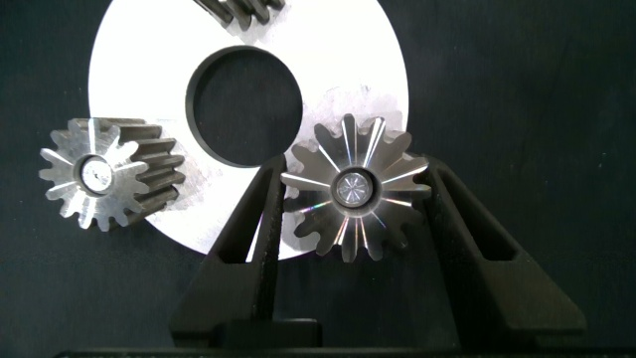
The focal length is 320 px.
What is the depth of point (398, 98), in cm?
12.9
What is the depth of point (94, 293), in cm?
16.5
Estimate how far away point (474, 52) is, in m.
0.13
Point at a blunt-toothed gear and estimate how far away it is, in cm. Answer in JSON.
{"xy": [113, 175], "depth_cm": 11.5}
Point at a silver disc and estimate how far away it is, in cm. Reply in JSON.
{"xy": [330, 36], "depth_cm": 12.7}
